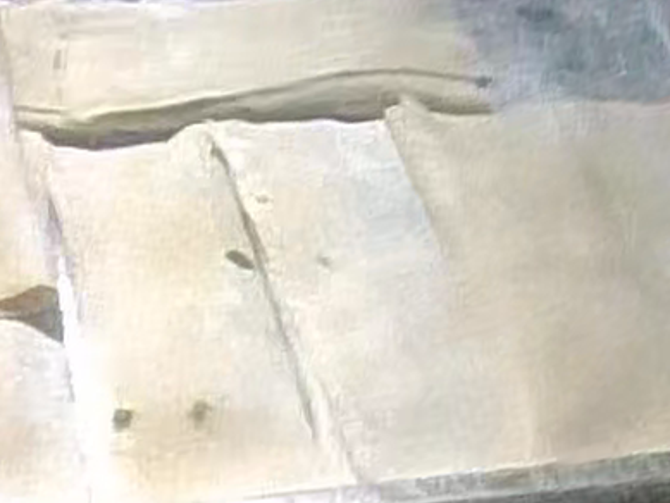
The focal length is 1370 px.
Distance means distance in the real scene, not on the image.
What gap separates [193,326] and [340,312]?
0.067 meters

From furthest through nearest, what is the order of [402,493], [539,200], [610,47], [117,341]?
[610,47]
[539,200]
[117,341]
[402,493]

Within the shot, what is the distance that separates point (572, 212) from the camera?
67.8cm

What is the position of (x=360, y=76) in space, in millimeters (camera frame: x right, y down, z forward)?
(13, -92, 724)

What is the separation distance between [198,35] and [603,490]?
1.083ft

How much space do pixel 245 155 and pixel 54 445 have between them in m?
0.191

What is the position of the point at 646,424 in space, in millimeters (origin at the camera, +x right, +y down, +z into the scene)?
(129, 72, 583)

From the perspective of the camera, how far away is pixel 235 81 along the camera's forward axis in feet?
2.321

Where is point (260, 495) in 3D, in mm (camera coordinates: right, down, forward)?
(-29, 96, 539)

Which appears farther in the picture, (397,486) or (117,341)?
(117,341)

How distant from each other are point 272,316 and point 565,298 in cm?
13.5

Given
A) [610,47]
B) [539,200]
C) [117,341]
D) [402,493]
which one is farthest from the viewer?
[610,47]

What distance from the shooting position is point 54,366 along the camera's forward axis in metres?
0.584

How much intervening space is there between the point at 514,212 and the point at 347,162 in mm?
86

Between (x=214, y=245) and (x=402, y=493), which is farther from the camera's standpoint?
(x=214, y=245)

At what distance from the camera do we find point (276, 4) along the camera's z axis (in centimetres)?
76.8

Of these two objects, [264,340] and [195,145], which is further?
[195,145]

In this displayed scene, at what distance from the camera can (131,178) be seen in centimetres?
68.3

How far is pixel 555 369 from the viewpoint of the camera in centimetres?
60.5

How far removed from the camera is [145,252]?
2.133ft

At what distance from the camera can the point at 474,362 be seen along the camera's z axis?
60.7cm

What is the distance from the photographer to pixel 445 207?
672 millimetres

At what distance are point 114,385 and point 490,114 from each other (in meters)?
0.265
